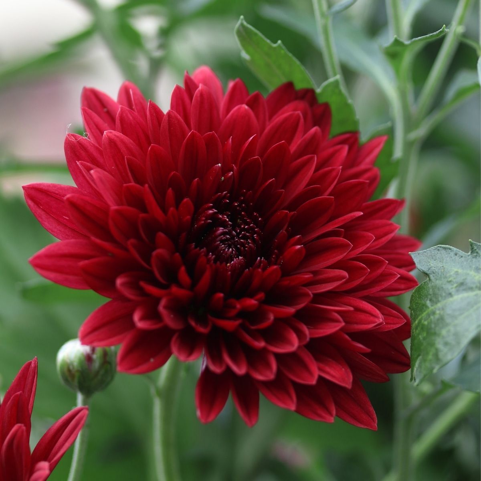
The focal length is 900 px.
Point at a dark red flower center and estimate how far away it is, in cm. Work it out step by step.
Pixel: (229, 231)
Edges: (207, 204), (252, 264)
Apparent size = √((252 − 207)² + (264 − 204)²) = 75 px
Actual size ≈ 1.4 cm
Distance from the camera = focal length × actual size ÷ apparent size = 900 × 1.4 ÷ 75 = 16.8 cm
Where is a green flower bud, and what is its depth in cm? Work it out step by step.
Pixel: (85, 367)
Edges: (57, 360), (114, 374)
Apparent size = √((114 − 57)² + (374 − 360)²) = 59 px
Actual size ≈ 1.1 cm
Distance from the camera = focal length × actual size ÷ apparent size = 900 × 1.1 ÷ 59 = 16.8 cm
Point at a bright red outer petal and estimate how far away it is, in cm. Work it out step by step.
Pixel: (65, 261)
Edges: (35, 269), (102, 251)
Apparent size = √((102 − 35)² + (269 − 251)²) = 69 px
Actual size ≈ 1.1 cm
Distance from the camera = focal length × actual size ÷ apparent size = 900 × 1.1 ÷ 69 = 14.3 cm
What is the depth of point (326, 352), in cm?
14.8
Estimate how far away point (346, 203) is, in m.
0.160
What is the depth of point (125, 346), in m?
0.139
